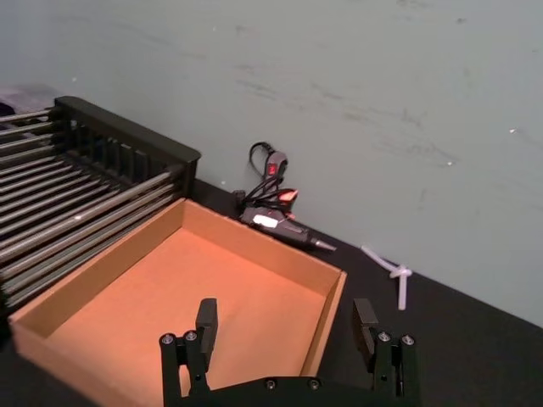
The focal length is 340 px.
Could you estimate how far the spot at pixel column 449, row 355 is from the camera? Roughly is fine. Use a full sentence.
The distance from the camera to the spot at pixel column 449, row 355 is 34 cm.
How much farther off is the spot at pixel column 161, row 34 than the spot at pixel column 462, row 39? Roughly is fine. Use a full sentence.
The camera's distance to the spot at pixel column 161, row 34 is greater than its distance to the spot at pixel column 462, row 39 by 13 cm.
How far is the brown box @ column 212, row 287 from where the picture was taken? Roughly is fine. Use a full sentence.
From the lens, the brown box @ column 212, row 287 is about 34 cm away.
How far into the scene is the spot at pixel column 120, row 240, counting from the camera? Roughly is fine. Use a full sentence.
The spot at pixel column 120, row 240 has a depth from the camera of 30 cm.
